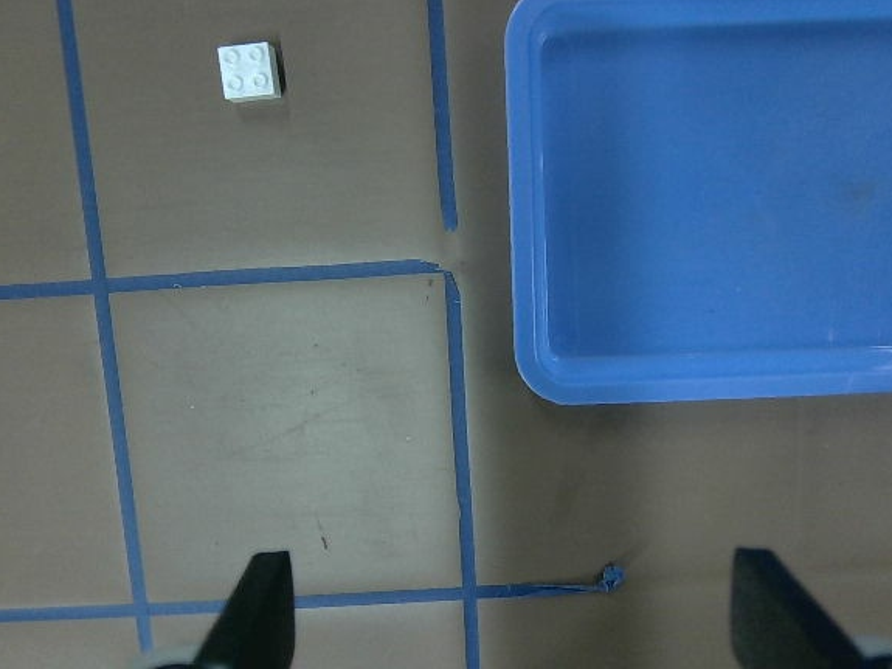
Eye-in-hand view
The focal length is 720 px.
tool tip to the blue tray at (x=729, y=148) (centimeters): 39.0
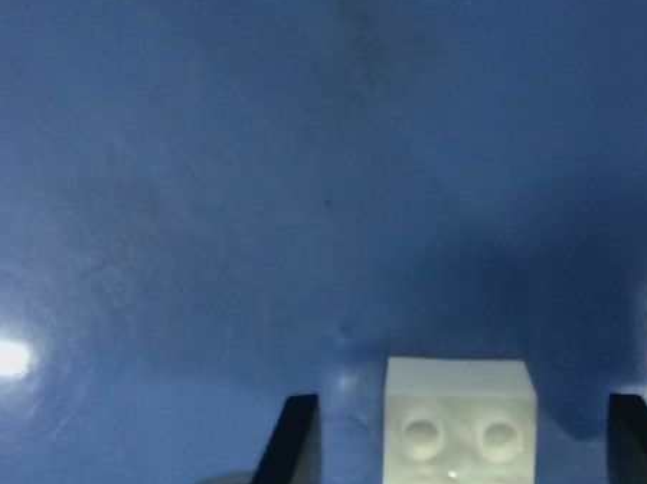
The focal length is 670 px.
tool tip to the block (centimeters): 1.8
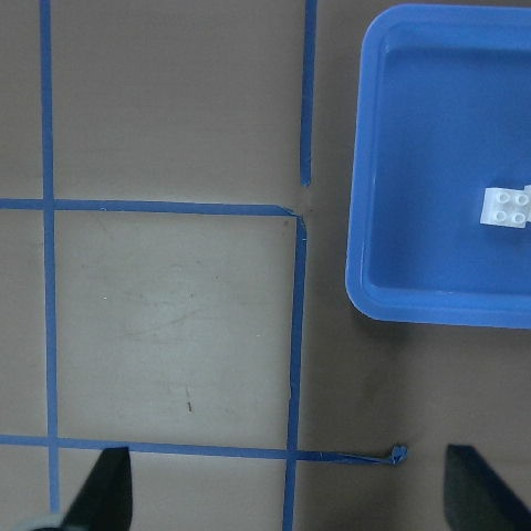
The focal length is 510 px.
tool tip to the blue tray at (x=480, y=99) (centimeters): 40.7
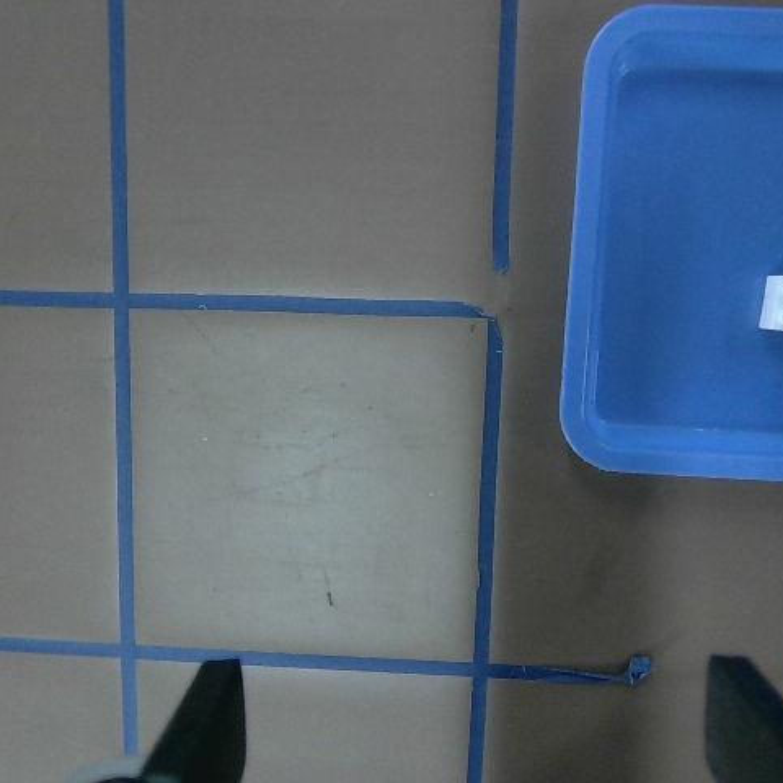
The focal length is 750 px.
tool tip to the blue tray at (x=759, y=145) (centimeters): 40.6
